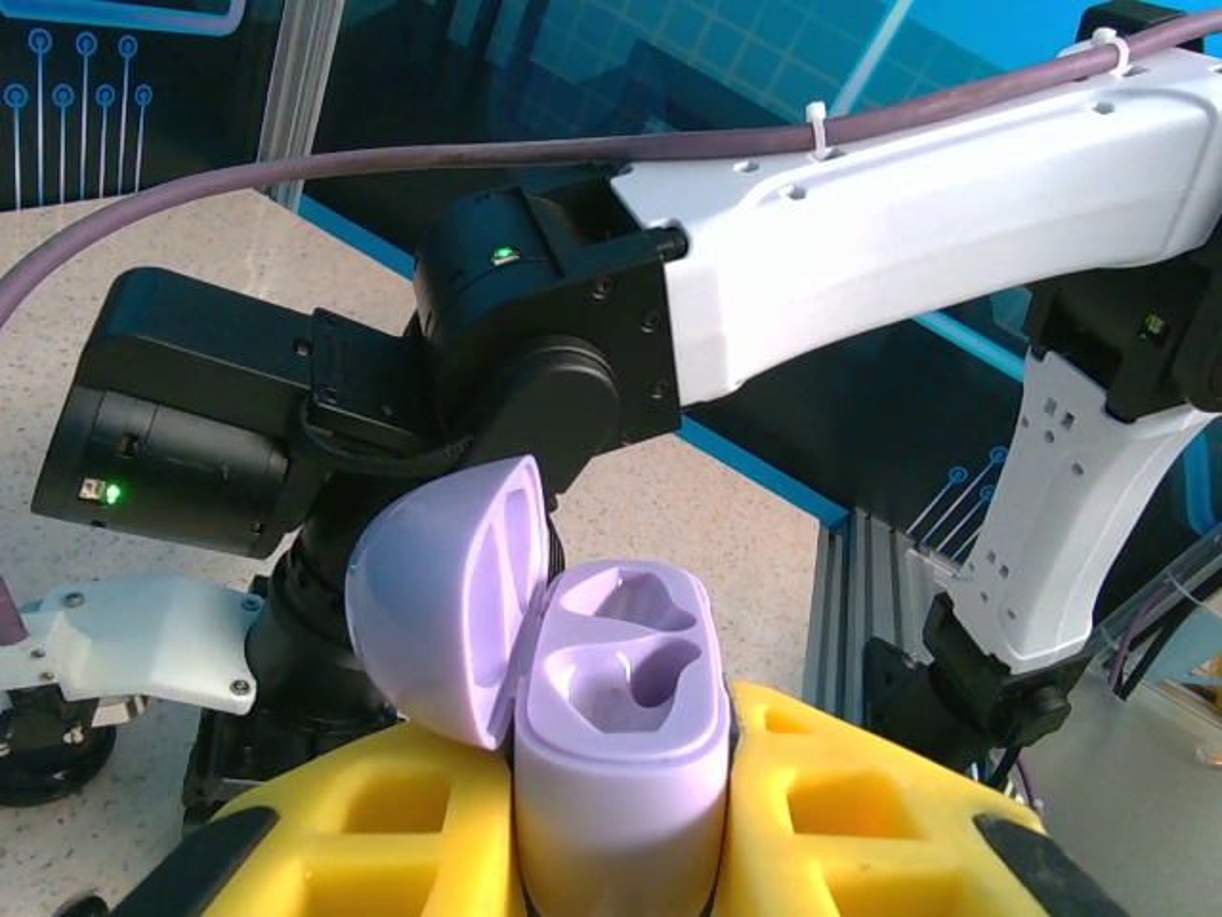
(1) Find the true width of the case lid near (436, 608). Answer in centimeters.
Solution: 1.9 cm wide.
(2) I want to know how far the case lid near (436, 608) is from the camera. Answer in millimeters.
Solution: Around 69 mm.
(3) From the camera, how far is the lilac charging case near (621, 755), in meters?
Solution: It's 0.063 m away.
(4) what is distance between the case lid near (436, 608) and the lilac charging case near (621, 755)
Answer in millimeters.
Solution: Just about 21 mm.
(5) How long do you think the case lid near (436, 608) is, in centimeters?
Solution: I make the case lid near (436, 608) about 2.8 cm.
